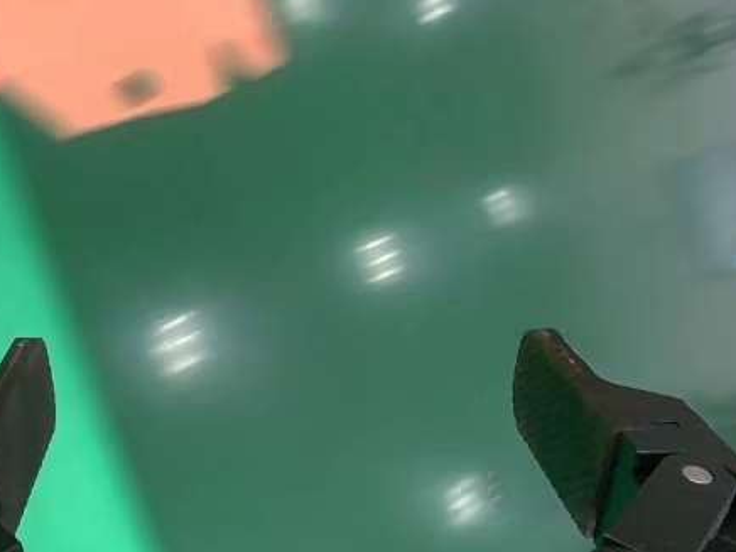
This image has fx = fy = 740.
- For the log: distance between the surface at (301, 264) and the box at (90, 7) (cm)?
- 28.1 cm
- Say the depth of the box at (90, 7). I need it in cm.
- 46.5 cm
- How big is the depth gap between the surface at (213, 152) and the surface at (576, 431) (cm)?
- 46.7 cm
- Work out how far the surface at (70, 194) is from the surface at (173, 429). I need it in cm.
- 18.1 cm
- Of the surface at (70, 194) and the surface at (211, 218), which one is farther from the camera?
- the surface at (211, 218)
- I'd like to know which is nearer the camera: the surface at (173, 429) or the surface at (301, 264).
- the surface at (173, 429)
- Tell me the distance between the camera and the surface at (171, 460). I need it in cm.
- 50.7 cm
